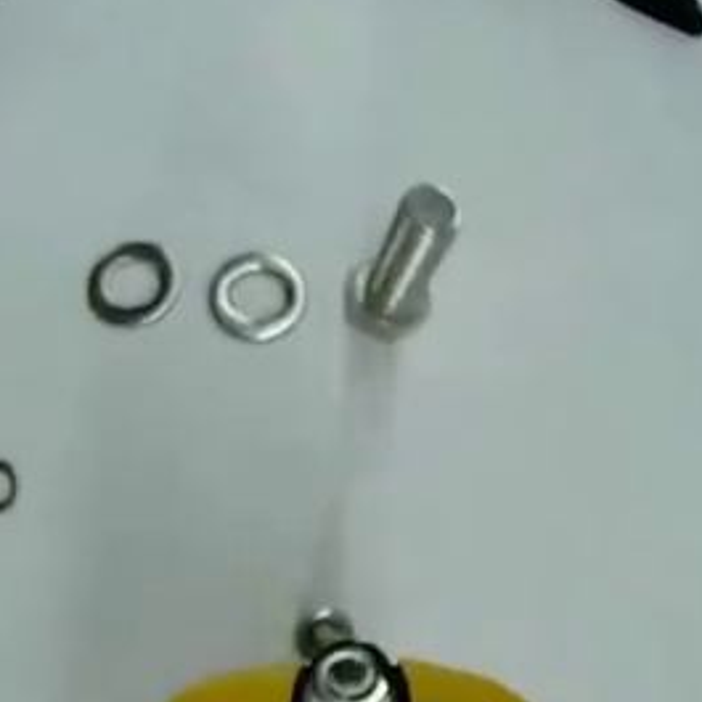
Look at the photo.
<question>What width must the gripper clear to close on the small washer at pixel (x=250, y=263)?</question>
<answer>0.035 m</answer>
